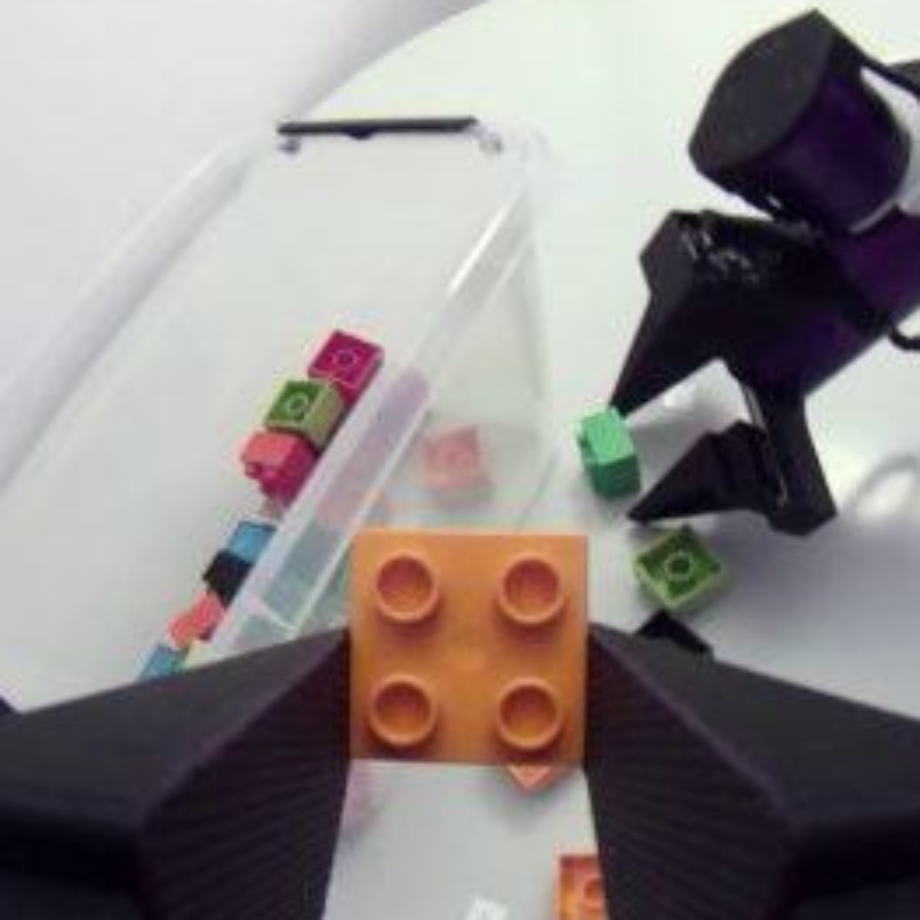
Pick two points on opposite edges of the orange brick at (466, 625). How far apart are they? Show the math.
Real size ≈ 3.1 cm
Edge pixels: (466, 529), (466, 764)
Size in pixels = 764 - 529 = 235 px
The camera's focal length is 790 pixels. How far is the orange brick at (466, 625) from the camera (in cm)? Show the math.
Distance = focal length * real size / size in pixels = 790 * 3.1 / 235 = 10.4 cm
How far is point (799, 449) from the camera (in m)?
0.298
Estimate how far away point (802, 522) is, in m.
0.290
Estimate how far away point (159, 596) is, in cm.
37.4
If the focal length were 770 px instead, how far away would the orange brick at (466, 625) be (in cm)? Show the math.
Distance = focal length * real size / size in pixels = 770 * 3.1 / 235 = 10.2 cm
